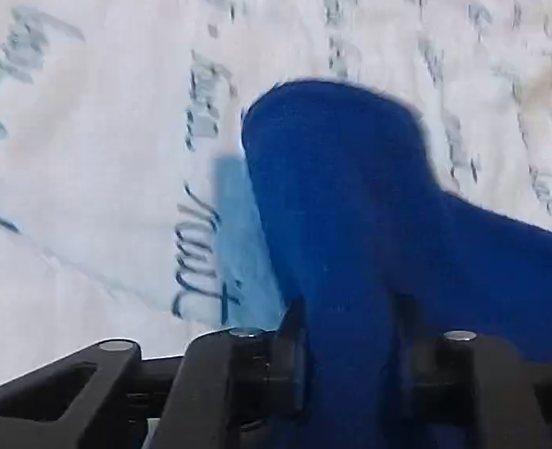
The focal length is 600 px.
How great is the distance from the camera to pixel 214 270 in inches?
6.62

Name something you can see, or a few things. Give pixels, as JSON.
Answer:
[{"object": "small bright blue knit garment", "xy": [363, 192]}]

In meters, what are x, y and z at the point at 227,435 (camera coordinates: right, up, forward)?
(-0.007, -0.028, 0.076)

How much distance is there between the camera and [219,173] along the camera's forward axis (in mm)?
187

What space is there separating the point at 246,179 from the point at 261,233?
0.065 feet

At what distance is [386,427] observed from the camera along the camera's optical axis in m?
0.12

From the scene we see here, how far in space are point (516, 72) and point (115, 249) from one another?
0.987 ft

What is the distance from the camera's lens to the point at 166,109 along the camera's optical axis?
0.620 feet

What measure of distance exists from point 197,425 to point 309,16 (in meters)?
0.22

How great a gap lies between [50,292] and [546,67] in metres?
0.38

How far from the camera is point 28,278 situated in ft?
0.45

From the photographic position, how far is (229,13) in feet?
0.76

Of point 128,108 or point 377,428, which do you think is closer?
point 377,428

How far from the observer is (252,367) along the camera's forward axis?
0.10 metres

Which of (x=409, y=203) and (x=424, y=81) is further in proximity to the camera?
(x=424, y=81)

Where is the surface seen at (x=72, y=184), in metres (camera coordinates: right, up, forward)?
(-0.056, 0.010, 0.157)

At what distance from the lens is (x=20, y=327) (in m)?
0.13

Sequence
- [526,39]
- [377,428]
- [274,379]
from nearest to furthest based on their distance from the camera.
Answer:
1. [274,379]
2. [377,428]
3. [526,39]
